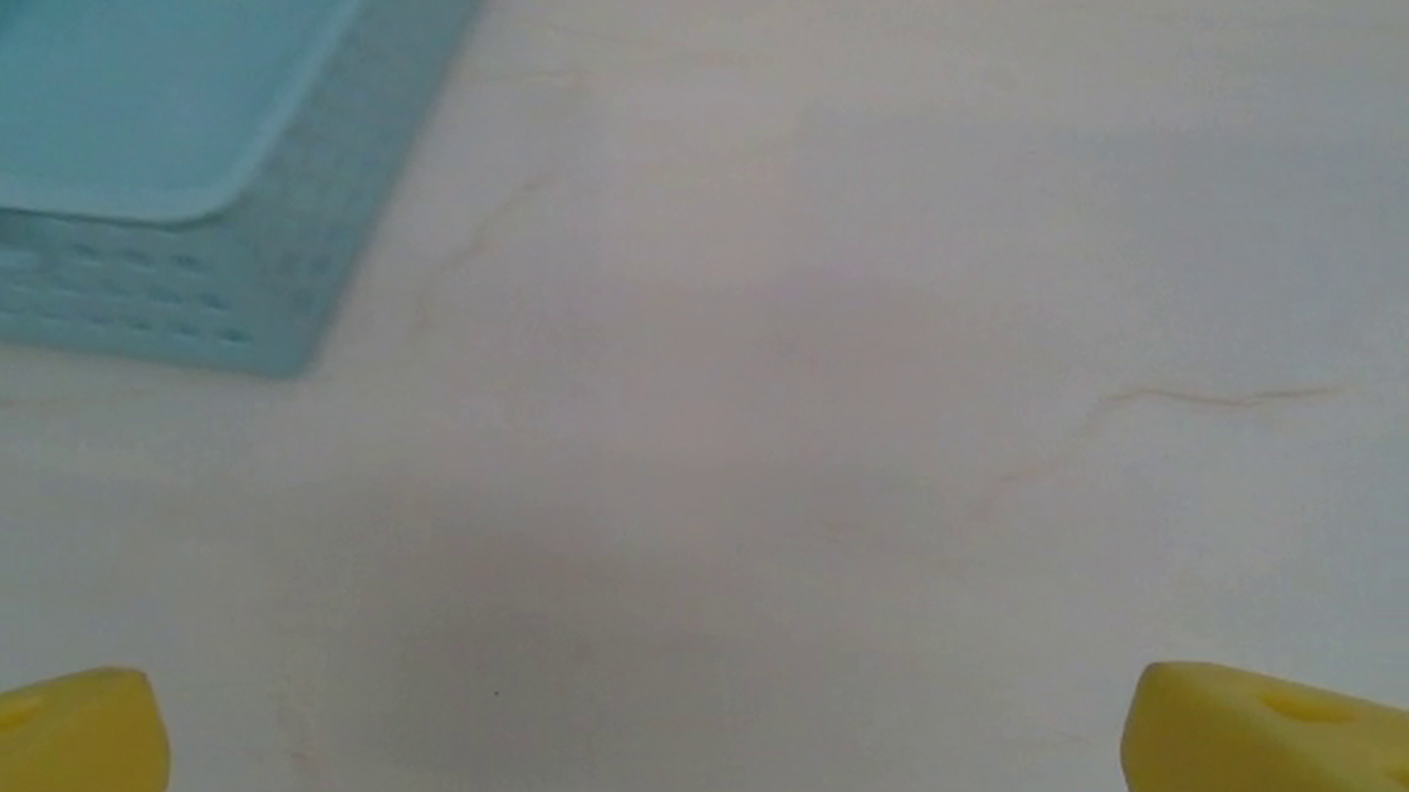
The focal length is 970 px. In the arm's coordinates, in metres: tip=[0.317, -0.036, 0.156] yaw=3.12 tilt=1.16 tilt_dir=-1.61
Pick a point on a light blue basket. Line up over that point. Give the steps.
Light blue basket: at (162, 91)
Spot straight below the gripper: below the picture
Offset right in the picture ≈ -0.182 m
Offset up in the picture ≈ 0.292 m
Picture right, in the arm's axes = (cos(yaw), sin(yaw)) = (cos(3.12), sin(3.12)) = (-1.000, 0.022)
Picture up, in the arm's axes = (-sin(yaw), cos(yaw)) = (-0.022, -1.000)
Move = offset right × picture right + offset up × picture up = -0.182 × (-1.000, 0.022) + 0.292 × (-0.022, -1.000) = (0.176, -0.296) m
Goal = tip + move = (0.317, -0.036) + (0.176, -0.296) = (0.493, -0.332) m
Distance to move = √(0.176² + (-0.296)²) = 0.344 m
Lined up already (within 0.02 m)? 0.344 ≥ 0.02, so no
